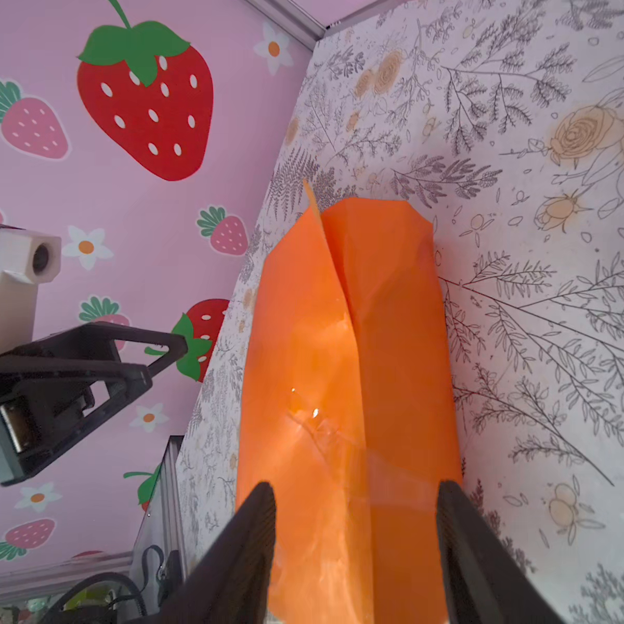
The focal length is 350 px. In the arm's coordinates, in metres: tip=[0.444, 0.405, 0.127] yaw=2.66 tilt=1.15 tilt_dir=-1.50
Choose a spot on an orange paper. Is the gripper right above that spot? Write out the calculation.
Orange paper: at (349, 351)
Where the gripper would land: (544, 495)
Error right in the picture ≈ -0.045 m
Error up in the picture ≈ 0.059 m
Picture right, in the arm's axes = (cos(yaw), sin(yaw)) = (cos(2.66), sin(2.66)) = (-0.886, 0.463)
Picture up, in the arm's axes = (-sin(yaw), cos(yaw)) = (-0.463, -0.886)
Move = error right · picture right + error up · picture up = -0.045 · (-0.886, 0.463) + 0.059 · (-0.463, -0.886) = (0.013, -0.073) m
Goal = tip + move = (0.444, 0.405) + (0.013, -0.073) = (0.457, 0.332) m
Length of the move = √(0.013² + (-0.073)²) = 0.074 m
Lined up (within 0.02 m)? 0.074 ≥ 0.02, so no
